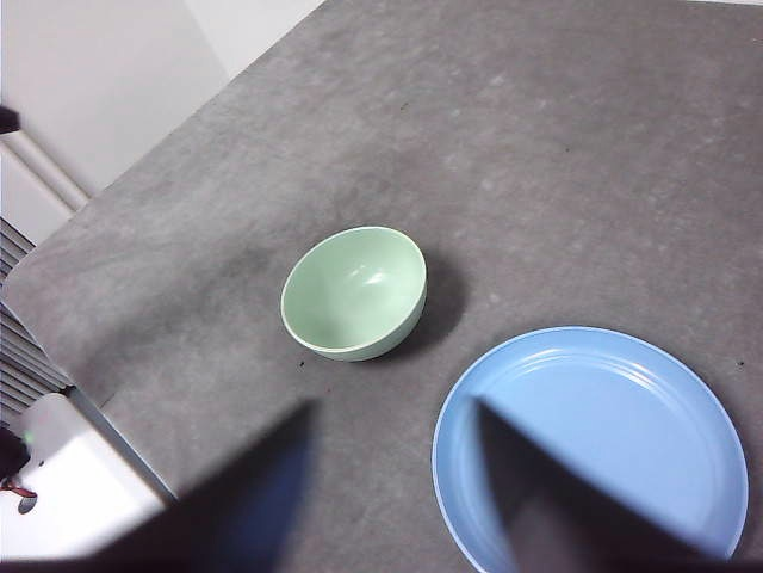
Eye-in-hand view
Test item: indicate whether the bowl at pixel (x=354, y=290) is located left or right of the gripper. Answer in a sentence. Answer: The bowl at pixel (x=354, y=290) is positioned to the gripper's left.
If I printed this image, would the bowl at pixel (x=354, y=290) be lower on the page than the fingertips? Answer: No.
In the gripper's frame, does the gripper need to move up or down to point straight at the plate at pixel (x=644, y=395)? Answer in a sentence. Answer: In the gripper's frame, pointing straight at the plate at pixel (x=644, y=395) requires the gripper to move down.
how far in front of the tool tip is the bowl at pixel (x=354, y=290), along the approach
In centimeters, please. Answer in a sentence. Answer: Counting only the direction the gripper points, the bowl at pixel (x=354, y=290) is ahead of the jaw tips by 37.5 cm.
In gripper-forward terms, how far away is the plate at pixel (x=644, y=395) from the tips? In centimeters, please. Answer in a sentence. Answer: Along where the gripper points, the separation between its tips and the plate at pixel (x=644, y=395) is 23.7 cm.
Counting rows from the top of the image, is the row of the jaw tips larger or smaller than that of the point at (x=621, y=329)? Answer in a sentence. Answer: The row number is larger for the jaw tips.
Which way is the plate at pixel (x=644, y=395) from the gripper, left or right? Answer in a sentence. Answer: Measured against the claw, the plate at pixel (x=644, y=395) lies right.
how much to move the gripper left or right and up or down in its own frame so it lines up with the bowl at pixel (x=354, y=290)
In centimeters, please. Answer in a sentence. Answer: In gripper coordinates, pointing the fingers straight at the bowl at pixel (x=354, y=290) calls for a shift of 3.5 cm to the left and 12.0 cm down.
